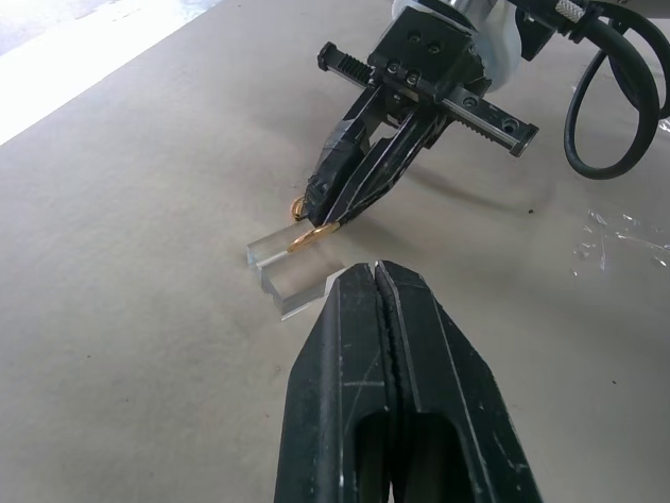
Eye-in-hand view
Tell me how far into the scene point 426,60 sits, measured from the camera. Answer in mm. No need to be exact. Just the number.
171

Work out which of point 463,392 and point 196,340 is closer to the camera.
point 463,392

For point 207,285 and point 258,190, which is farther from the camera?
point 258,190

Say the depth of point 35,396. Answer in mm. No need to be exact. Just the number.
140

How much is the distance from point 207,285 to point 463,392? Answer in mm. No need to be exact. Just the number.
133

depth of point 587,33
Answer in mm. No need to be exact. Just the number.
151

